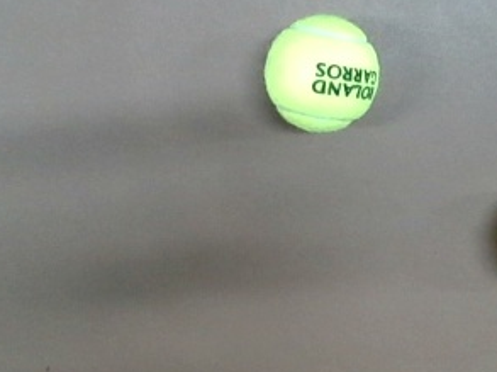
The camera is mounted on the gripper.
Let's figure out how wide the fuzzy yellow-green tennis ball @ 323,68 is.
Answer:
6.5cm
